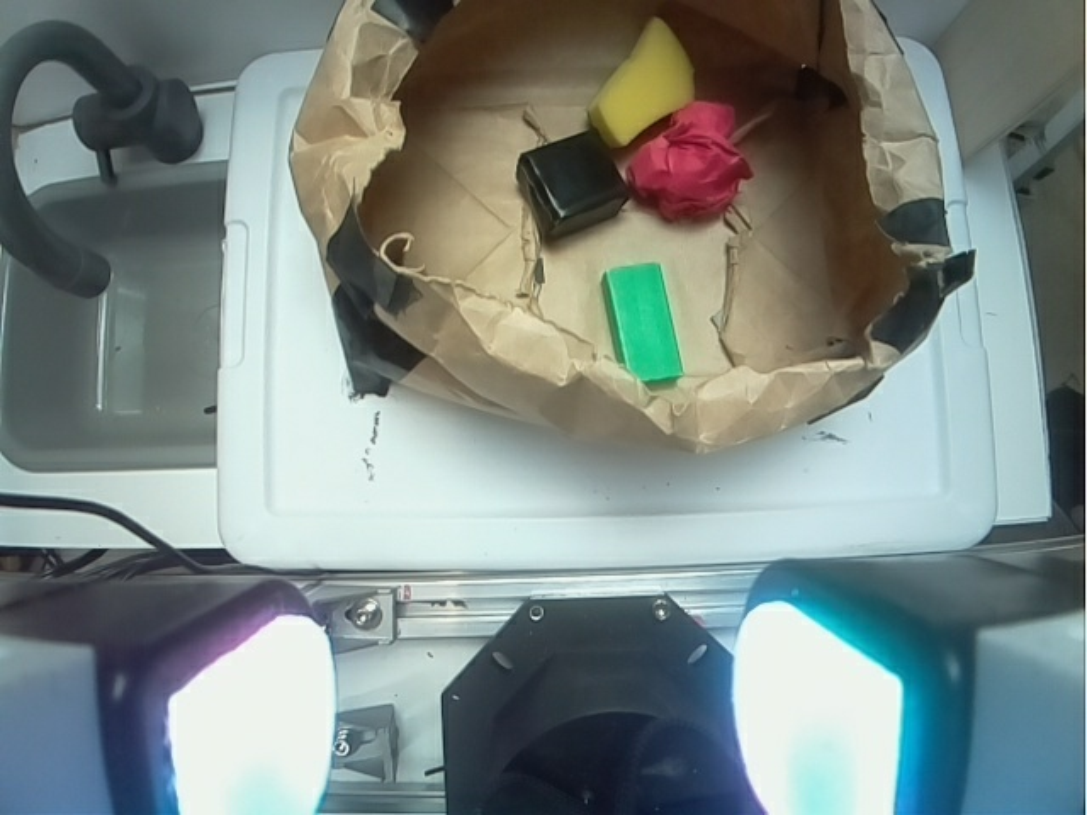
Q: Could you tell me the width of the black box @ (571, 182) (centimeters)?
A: 4.7 centimeters
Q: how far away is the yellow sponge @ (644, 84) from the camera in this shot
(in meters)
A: 0.277 meters
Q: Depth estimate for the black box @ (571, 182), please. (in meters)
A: 0.279 meters
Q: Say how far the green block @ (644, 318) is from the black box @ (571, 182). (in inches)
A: 3.1 inches
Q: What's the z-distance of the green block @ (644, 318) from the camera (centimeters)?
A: 28.5 centimeters
